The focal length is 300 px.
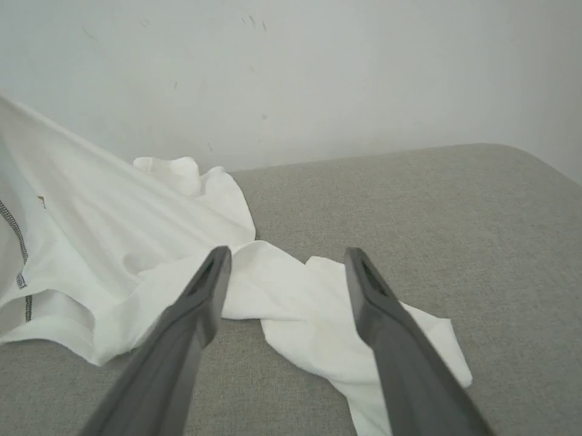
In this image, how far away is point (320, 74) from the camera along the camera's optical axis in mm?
548

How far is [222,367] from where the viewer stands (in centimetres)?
23.3

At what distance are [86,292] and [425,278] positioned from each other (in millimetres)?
322

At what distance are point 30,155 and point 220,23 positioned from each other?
353mm

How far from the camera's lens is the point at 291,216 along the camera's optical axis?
36.9cm

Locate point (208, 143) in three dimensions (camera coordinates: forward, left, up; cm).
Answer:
(62.3, 17.2, 15.6)

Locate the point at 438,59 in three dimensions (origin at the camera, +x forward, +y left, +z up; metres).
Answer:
(0.539, -0.269, 0.290)

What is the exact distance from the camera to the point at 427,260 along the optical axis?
0.296 meters

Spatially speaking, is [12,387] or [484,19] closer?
[12,387]

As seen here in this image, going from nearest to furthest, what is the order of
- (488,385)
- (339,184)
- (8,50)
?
(488,385), (339,184), (8,50)

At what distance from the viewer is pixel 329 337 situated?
0.235m

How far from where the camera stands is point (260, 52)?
0.520 meters

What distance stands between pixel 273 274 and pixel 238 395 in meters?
0.099

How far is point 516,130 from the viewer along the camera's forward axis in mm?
636

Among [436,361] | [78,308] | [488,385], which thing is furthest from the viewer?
[78,308]

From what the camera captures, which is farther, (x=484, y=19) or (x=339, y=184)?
(x=484, y=19)

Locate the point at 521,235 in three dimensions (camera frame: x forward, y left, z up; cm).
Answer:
(31.5, -24.5, -1.9)

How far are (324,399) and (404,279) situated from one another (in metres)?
0.129

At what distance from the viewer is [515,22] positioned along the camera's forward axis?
0.504 m

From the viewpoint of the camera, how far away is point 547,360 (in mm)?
215

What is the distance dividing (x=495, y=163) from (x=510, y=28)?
27.1 cm

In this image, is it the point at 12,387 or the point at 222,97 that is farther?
the point at 222,97

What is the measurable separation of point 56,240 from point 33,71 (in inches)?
16.57
